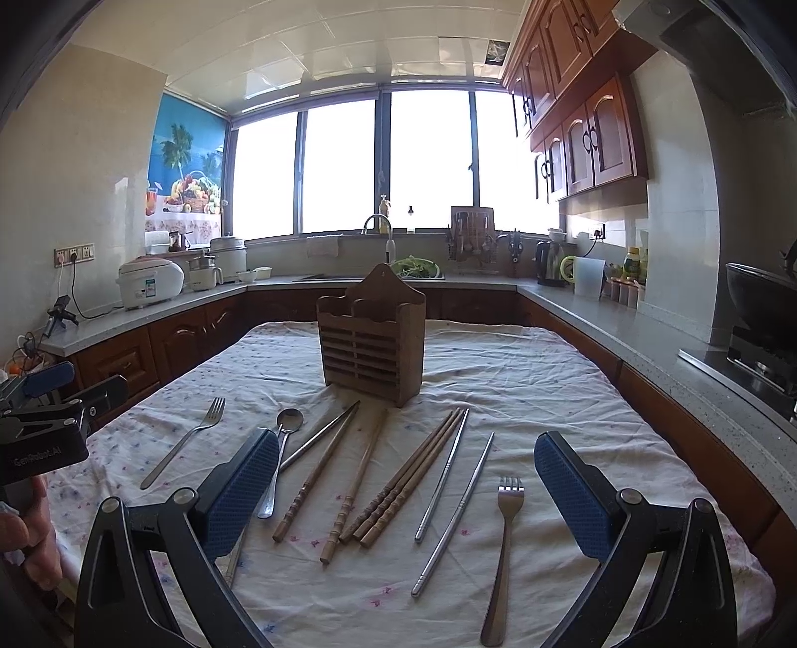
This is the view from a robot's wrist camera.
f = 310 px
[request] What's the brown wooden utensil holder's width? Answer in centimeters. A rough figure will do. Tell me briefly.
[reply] Just about 16cm.
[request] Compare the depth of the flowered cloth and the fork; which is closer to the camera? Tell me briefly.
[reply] The fork.
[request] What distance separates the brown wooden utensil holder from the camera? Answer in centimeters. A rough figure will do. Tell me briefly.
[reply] About 40cm from the camera.
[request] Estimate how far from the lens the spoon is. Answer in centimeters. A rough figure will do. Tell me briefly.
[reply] Roughly 36cm from the viewpoint.
